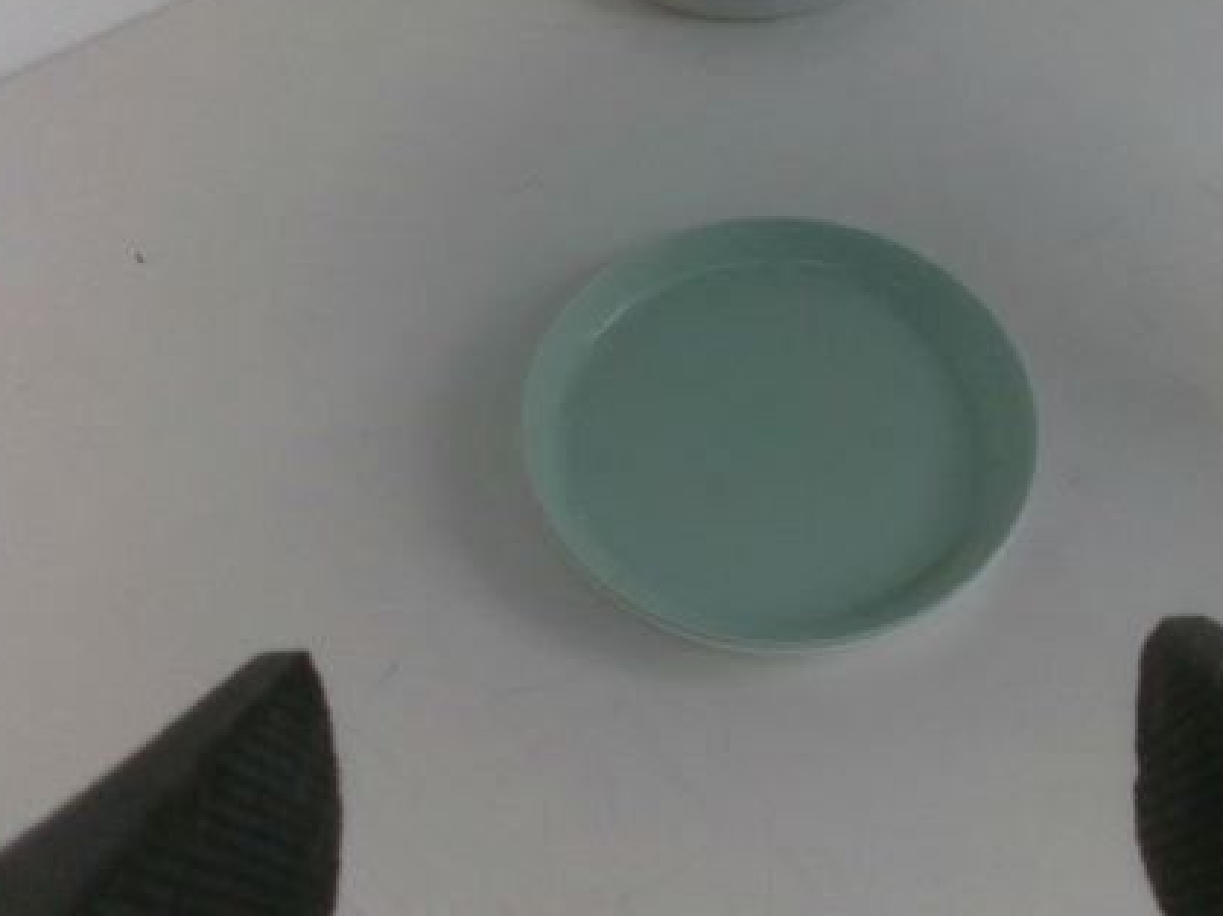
Q: Across, is the green bowl bigger than 95 millimeters? Write 1 for yes and 0 for no.
A: 1
Q: From the camera, how far is the green bowl?
A: Around 486 millimeters.
